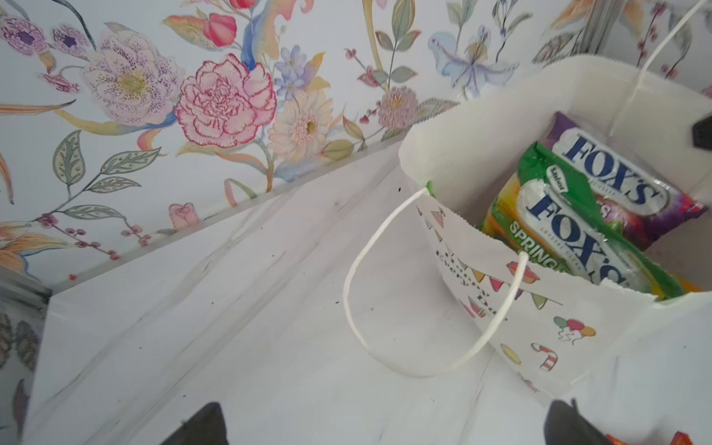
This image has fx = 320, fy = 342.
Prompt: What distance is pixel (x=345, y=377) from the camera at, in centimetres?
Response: 41.0 centimetres

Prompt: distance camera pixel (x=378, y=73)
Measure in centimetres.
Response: 59.3 centimetres

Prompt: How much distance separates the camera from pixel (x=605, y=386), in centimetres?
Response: 33.7 centimetres

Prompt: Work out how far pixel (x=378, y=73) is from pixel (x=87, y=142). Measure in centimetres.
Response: 45.4 centimetres

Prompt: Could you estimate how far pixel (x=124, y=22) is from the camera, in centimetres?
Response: 43.8 centimetres

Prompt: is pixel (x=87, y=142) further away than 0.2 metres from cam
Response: yes

